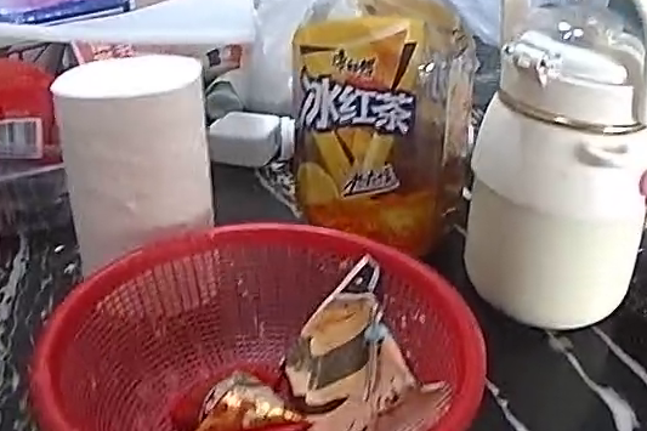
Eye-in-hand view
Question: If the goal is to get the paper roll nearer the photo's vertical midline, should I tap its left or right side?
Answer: Left

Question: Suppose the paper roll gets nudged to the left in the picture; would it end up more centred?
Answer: No

